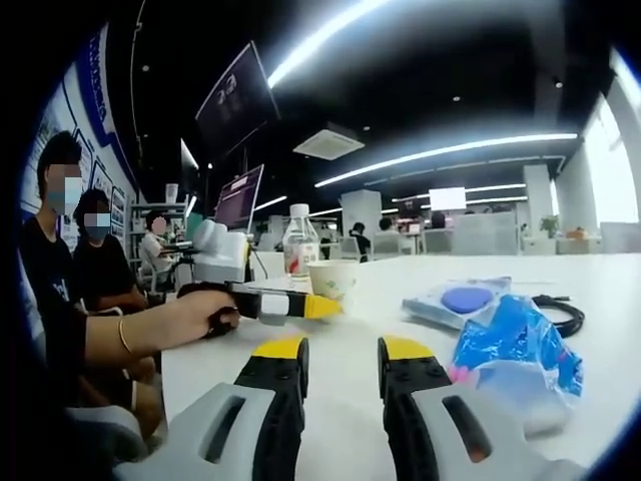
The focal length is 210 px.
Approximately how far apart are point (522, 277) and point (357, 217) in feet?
16.14

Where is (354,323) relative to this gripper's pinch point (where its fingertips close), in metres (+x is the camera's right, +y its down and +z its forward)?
(0.006, 0.056, 0.155)

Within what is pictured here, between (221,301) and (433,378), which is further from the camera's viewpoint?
(221,301)

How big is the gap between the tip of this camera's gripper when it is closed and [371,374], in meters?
0.07

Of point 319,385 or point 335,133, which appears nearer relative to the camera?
point 319,385

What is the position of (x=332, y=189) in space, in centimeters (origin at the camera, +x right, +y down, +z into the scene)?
(-24.8, -140.0, 540.1)

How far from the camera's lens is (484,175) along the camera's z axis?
419.6 centimetres

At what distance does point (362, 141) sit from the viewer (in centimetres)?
353.0

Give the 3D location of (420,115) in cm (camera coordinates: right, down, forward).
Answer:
(120.4, -196.5, 267.3)

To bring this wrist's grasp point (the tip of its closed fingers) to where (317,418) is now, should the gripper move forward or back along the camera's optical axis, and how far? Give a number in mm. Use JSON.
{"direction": "back", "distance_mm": 22}

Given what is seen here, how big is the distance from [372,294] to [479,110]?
338.2 cm

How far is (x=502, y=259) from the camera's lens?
0.73 meters

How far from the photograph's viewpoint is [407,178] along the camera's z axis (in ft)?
16.52

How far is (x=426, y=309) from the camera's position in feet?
0.83

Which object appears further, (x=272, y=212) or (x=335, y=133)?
(x=272, y=212)

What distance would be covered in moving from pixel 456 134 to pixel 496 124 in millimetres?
821

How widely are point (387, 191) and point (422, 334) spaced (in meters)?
5.33

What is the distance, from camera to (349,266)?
27.6cm

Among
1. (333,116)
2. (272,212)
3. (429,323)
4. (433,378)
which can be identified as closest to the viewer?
(433,378)

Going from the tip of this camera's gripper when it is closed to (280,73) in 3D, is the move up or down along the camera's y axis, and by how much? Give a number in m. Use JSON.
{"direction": "up", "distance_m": 1.814}

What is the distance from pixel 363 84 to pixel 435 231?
80.56 inches

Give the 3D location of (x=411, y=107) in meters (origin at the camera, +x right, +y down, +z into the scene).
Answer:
(1.000, -1.959, 2.487)

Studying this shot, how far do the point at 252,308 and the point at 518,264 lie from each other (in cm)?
81.3

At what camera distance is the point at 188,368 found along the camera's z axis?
5.57 inches

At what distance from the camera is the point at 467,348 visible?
0.13 metres

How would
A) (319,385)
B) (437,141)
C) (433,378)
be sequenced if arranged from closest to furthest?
(433,378)
(319,385)
(437,141)

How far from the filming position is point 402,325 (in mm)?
262
